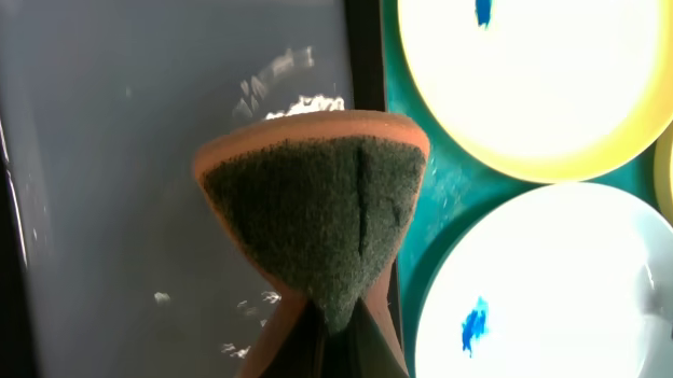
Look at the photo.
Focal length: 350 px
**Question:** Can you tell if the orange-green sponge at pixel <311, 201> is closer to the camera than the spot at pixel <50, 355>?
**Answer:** yes

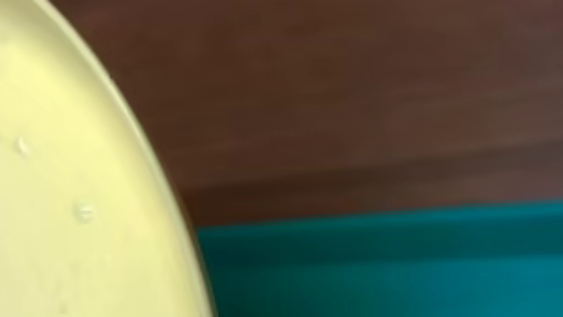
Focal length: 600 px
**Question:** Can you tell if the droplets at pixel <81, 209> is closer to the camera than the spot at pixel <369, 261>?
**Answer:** yes

